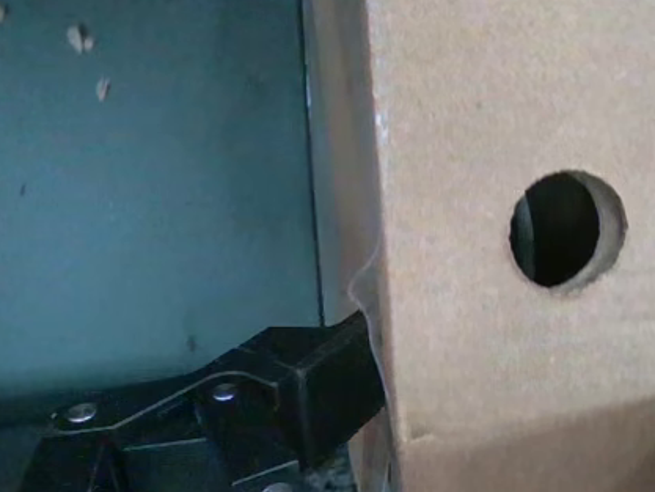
[request] What is the distance between the camera and point (280,316) in millimeters?
[reply] Point (280,316) sits about 318 millimeters away.
[request] Which is nearer in depth, point (90,55) or the box near (514,93)?
[reply] The box near (514,93), it seems.
[request] For the log: distance between the box near (514,93) and point (297,312) in millimeters?
[reply] Looks like 226 millimeters.
